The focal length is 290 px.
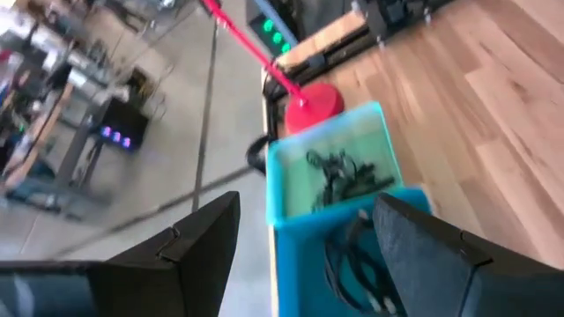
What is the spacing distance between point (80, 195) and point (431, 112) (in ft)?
11.978

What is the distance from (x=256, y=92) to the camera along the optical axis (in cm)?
261.6

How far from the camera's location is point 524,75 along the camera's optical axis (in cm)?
46.3

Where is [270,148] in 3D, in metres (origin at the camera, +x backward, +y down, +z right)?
(-0.641, -0.029, -0.030)

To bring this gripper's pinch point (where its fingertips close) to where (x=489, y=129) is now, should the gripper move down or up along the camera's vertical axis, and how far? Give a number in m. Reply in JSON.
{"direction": "up", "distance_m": 0.070}

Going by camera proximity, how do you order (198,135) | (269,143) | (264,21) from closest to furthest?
(269,143)
(264,21)
(198,135)

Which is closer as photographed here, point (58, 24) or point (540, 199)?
point (540, 199)

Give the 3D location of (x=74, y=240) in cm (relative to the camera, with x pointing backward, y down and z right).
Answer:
(-331.9, 93.6, -246.7)

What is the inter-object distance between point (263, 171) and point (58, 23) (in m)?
5.060

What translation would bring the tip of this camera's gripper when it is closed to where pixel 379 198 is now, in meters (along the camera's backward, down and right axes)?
(0.010, -0.006, 0.023)

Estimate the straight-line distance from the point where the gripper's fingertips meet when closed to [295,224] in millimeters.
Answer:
406

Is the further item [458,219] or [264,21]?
[264,21]

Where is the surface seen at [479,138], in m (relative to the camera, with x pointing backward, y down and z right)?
(-0.457, -0.037, 0.316)

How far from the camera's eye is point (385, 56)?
0.659 meters

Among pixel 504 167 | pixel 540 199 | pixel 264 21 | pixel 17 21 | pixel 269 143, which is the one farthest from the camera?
pixel 17 21

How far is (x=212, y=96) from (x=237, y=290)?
2.076 metres

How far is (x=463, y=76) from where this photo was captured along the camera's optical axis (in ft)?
1.717

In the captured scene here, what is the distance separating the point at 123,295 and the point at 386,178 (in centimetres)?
51.9

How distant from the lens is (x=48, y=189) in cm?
292.9

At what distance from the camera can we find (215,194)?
2274mm

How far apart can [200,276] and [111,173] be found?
417.5 centimetres

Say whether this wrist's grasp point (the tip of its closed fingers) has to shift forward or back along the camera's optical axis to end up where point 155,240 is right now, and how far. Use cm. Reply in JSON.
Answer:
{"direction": "back", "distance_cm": 4.0}

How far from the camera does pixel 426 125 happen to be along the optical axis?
521 mm

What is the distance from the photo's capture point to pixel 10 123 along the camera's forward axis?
9.960ft

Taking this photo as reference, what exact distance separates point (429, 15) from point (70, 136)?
3.960 meters

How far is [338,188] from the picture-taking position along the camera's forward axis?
21.37 inches

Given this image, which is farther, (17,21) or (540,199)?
(17,21)
